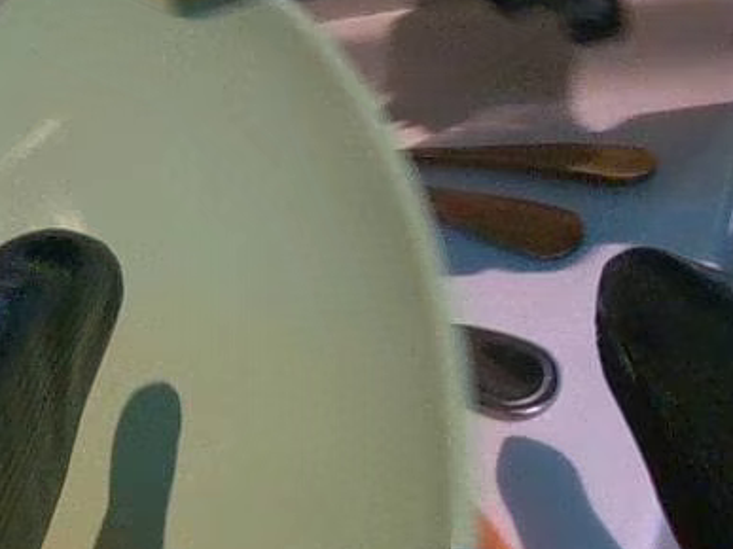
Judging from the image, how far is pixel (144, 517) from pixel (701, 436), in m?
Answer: 0.087 meters.
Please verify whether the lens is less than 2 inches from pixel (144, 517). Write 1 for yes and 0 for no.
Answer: 0
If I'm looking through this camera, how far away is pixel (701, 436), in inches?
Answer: 3.3 inches.
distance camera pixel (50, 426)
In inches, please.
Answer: 3.2 inches.
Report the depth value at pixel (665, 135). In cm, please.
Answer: 23.1 centimeters.
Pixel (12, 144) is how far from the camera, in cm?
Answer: 19.1 centimeters.
